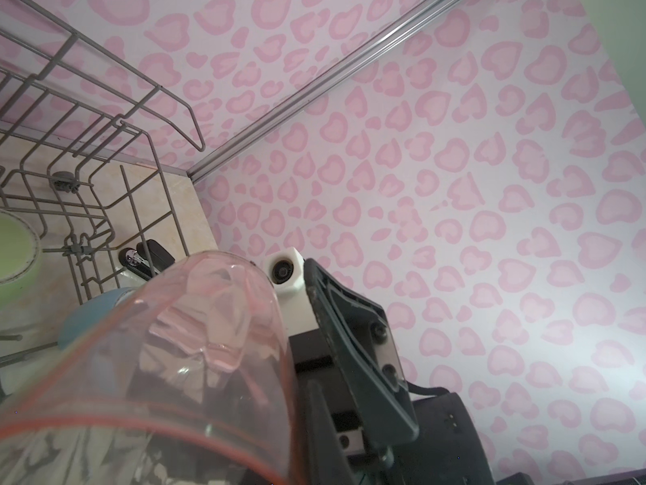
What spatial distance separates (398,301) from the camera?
70.3 cm

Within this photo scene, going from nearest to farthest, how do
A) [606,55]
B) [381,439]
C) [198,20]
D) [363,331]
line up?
[381,439], [363,331], [198,20], [606,55]

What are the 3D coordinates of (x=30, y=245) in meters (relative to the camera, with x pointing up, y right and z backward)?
(-0.003, -0.243, -0.200)

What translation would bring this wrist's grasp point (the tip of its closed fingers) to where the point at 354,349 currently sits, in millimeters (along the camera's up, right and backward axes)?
(10, 23, -19)

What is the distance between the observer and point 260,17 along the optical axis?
0.445 m

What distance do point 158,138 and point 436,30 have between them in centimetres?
66.8

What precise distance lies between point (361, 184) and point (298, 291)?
0.528 m

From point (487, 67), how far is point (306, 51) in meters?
0.398

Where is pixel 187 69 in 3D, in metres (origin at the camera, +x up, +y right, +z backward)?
(0.286, -0.242, -0.455)

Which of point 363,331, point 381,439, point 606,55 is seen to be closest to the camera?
point 381,439

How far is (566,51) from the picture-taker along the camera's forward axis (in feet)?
1.993

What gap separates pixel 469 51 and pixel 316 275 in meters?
0.739

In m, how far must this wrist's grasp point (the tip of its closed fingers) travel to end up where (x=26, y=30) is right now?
0.489

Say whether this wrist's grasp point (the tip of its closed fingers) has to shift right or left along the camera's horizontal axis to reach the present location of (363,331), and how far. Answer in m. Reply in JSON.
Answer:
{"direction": "right", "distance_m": 0.032}

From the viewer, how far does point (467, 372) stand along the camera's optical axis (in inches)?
26.99

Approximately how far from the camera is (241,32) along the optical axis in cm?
44.9

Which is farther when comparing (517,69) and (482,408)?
(482,408)

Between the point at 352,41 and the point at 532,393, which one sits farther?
the point at 532,393

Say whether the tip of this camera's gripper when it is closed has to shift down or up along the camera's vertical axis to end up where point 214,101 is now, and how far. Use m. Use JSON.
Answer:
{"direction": "up", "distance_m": 0.334}

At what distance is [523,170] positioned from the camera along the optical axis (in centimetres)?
63.7

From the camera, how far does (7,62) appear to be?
0.302m

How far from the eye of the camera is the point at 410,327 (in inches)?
27.67

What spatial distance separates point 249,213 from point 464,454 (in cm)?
68.6

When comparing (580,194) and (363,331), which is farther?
(580,194)

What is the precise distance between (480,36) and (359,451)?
0.783m

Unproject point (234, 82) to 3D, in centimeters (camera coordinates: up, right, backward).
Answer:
(31.0, -18.6, -54.3)

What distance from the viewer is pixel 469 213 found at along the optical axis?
2.170 ft
